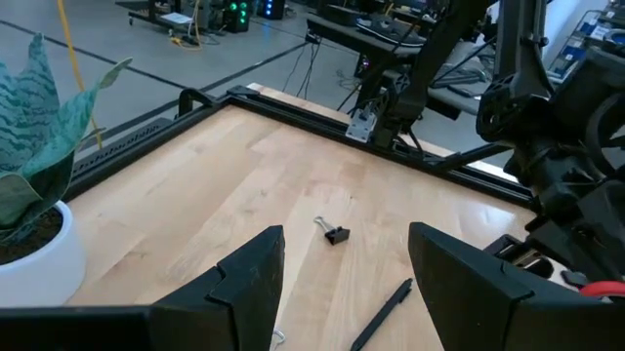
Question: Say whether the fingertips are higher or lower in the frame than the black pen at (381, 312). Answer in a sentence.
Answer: In the frame, the fingertips appear higher than the black pen at (381, 312).

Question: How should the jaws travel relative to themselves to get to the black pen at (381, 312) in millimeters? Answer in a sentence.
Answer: Expressed in the hand's own frame, the displacement to the black pen at (381, 312) is 66 mm to the right, 214 mm down and 193 mm forward.

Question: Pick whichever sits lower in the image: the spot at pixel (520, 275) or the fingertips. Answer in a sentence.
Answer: In the image, the spot at pixel (520, 275) appears lower than the fingertips.

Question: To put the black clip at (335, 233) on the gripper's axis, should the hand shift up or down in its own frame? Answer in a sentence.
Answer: In gripper coordinates, the vertical direction toward the black clip at (335, 233) is down.

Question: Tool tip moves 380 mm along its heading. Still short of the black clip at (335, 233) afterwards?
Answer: no

